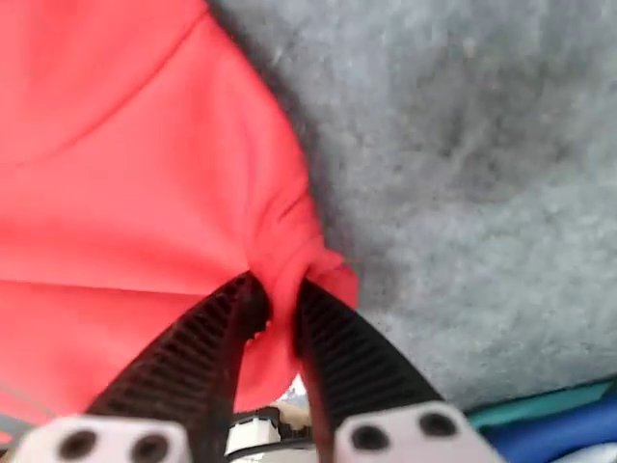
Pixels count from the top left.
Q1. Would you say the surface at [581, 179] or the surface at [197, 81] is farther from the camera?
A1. surface at [581, 179]

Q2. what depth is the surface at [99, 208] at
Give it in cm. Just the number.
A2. 12.6

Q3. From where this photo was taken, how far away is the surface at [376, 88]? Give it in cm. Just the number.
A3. 10.4

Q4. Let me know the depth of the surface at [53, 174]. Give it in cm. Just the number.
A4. 11.9

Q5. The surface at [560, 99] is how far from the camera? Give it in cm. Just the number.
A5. 10.4

